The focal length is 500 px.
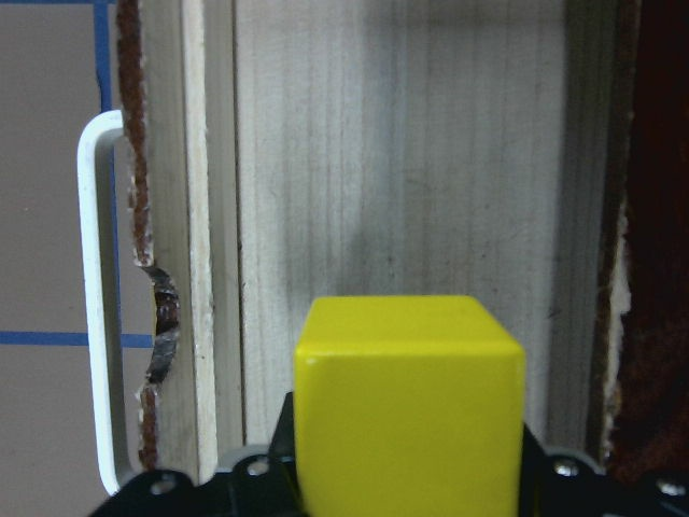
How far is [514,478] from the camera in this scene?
0.111 meters

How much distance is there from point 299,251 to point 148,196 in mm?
84

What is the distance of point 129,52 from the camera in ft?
0.514

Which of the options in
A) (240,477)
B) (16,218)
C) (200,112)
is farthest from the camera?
(16,218)

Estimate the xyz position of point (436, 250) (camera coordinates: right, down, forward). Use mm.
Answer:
(38, -3, 231)

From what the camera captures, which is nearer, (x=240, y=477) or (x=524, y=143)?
(x=240, y=477)

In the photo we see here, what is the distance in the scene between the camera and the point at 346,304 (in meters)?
0.146

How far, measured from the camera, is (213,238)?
0.200 metres

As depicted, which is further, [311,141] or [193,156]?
[311,141]

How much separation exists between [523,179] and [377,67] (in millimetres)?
82

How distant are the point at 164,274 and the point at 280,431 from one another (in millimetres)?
83

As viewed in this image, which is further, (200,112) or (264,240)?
(264,240)

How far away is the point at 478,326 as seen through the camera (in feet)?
0.412

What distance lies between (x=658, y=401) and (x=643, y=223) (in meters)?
0.054

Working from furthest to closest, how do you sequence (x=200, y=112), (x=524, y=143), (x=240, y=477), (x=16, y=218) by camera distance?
(x=16, y=218) > (x=524, y=143) > (x=200, y=112) > (x=240, y=477)

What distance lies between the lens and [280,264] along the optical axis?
0.772 ft

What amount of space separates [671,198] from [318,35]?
0.154m

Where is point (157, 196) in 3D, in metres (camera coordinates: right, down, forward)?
(-0.066, -0.020, 0.169)

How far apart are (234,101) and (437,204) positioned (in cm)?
10.2

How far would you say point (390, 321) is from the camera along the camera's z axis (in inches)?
5.13

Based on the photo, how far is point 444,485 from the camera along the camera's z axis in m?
0.117

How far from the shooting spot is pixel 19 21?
0.339m

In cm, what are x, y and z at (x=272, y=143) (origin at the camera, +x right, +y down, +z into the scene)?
(-3.6, -5.1, 22.7)
